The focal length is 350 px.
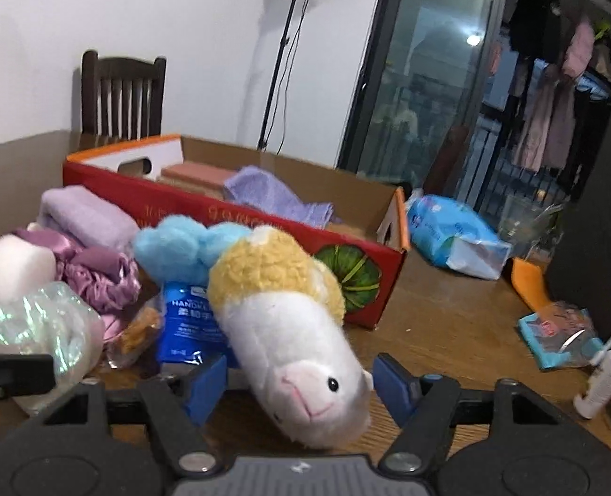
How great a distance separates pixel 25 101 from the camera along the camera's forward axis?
61.3 cm

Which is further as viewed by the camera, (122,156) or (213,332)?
(122,156)

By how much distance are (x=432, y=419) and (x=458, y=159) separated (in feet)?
5.12

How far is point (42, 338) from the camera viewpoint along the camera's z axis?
0.12m

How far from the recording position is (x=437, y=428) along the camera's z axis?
0.07 meters

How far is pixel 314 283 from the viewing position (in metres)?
0.17

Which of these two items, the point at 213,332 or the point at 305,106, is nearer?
the point at 213,332

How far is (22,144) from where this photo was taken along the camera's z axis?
592mm

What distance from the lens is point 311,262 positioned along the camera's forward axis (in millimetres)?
176

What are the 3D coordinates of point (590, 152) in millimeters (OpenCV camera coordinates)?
(2500, -911, 2243)

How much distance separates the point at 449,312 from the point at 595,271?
23.6 cm

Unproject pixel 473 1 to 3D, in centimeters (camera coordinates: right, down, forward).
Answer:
(93.4, -140.9, 143.4)

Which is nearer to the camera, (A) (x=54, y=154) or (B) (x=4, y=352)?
(B) (x=4, y=352)

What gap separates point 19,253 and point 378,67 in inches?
74.73

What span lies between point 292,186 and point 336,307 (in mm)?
309

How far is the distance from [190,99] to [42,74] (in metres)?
0.79

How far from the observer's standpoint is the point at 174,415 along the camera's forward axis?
2.74 inches

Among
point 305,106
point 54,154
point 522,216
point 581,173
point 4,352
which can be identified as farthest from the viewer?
point 581,173

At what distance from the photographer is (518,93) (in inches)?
92.73

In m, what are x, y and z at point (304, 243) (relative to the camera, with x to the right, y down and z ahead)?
(-0.001, -0.003, 0.241)

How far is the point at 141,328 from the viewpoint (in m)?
0.17

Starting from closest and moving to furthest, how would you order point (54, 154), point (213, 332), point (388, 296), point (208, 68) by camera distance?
point (213, 332) < point (388, 296) < point (54, 154) < point (208, 68)

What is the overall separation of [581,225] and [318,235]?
444mm
